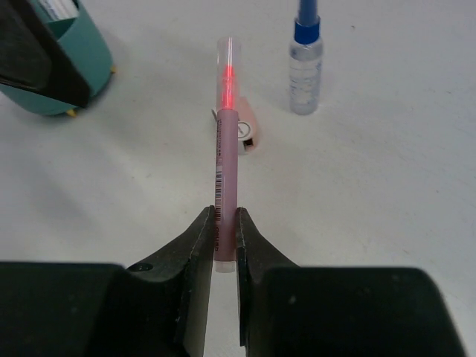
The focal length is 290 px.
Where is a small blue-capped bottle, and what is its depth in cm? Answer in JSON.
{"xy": [306, 48], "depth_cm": 25.9}
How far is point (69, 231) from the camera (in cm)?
31.3
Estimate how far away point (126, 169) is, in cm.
33.9
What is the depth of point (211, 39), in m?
0.43
